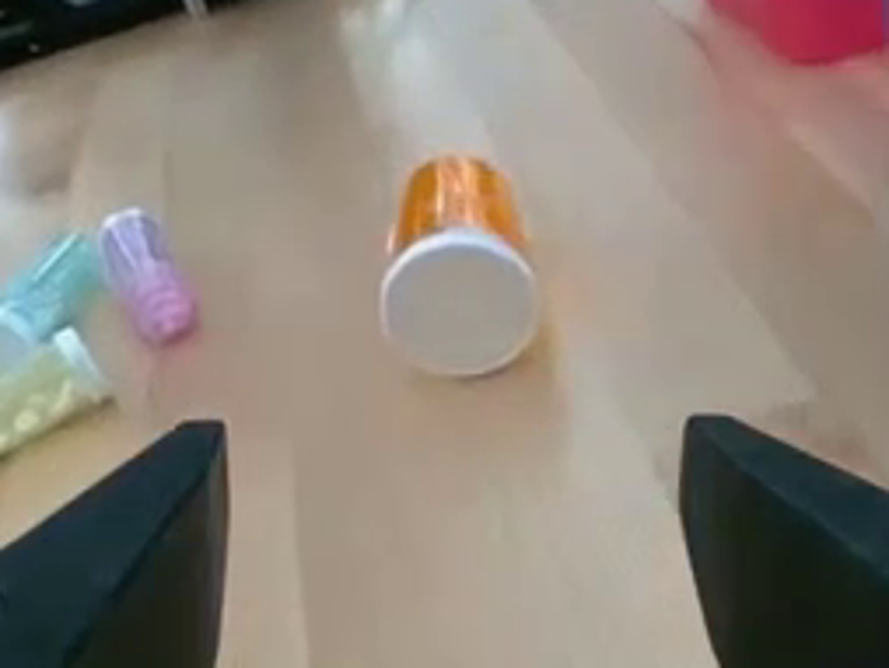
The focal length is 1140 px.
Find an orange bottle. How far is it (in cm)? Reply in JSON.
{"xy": [460, 299], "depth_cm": 32.1}
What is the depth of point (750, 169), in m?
0.39
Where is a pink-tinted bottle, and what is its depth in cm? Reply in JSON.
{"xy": [148, 288], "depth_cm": 40.5}
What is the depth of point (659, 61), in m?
0.47
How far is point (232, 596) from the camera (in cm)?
29.3
